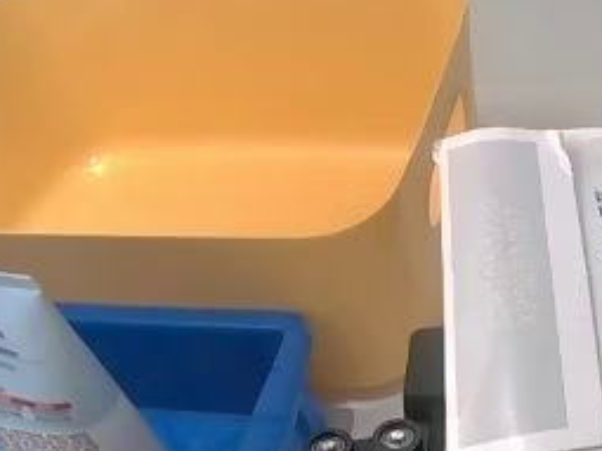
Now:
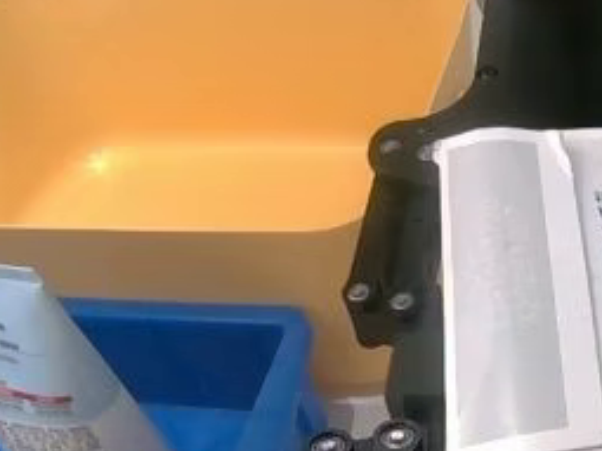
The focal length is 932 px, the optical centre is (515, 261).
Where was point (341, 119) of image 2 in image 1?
[345, 123]
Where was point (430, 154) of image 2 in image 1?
moved
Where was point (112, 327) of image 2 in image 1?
[111, 332]
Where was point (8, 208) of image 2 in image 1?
[8, 214]
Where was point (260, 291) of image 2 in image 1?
[260, 296]
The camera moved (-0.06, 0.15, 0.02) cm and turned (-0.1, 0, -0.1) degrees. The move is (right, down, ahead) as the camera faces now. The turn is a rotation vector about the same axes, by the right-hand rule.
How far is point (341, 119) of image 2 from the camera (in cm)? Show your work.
Same point in image 1: (345, 123)
Lens distortion: small
Corrected for the turn = (345, 123) rotated by (0.1, 0, 0.1) degrees = (345, 121)
Parallax in x = 345 − 341 = 4 px, too small to triangulate
Depth by eye ≈ 53.7 cm
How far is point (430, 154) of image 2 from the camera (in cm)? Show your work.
Same point in image 1: it moved, so can't triangulate
Depth by eye ≈ 21.7 cm
